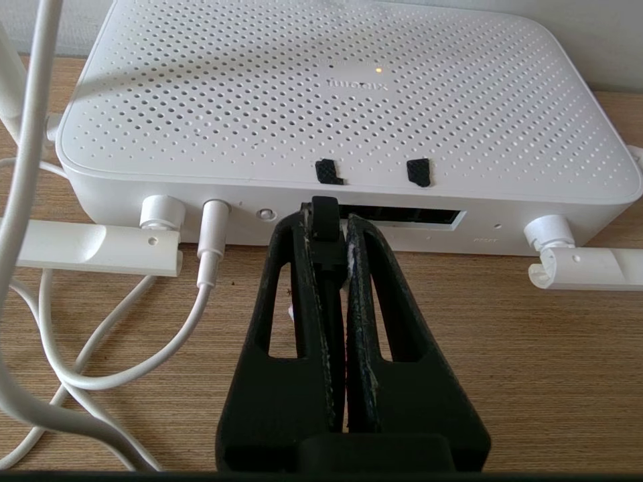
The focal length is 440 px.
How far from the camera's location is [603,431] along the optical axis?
136 mm

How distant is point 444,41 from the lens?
0.631ft

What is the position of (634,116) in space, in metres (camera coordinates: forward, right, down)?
(0.247, 0.168, -0.067)

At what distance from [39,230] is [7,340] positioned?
0.122 feet

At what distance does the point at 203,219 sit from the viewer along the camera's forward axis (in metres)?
0.134

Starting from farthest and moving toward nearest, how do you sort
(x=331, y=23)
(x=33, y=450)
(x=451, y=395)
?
(x=331, y=23), (x=33, y=450), (x=451, y=395)

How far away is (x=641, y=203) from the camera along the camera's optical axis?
0.204 meters

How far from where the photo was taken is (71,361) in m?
0.126

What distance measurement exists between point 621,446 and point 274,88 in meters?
0.160

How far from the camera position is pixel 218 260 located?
128 millimetres

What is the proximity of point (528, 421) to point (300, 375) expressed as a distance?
0.092m

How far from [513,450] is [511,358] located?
1.13 inches

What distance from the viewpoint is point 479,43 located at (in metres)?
0.196

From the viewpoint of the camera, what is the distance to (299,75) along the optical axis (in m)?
0.165

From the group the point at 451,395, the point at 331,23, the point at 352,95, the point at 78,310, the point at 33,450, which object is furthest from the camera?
the point at 331,23

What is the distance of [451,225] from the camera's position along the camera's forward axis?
0.157 metres

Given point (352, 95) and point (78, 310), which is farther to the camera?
point (352, 95)

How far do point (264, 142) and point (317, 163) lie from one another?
20mm

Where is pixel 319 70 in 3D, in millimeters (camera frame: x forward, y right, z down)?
(168, -1, -65)

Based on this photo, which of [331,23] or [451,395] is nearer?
[451,395]

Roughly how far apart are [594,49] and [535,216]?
141 millimetres

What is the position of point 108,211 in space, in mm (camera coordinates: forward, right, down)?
(139, -70, -10)
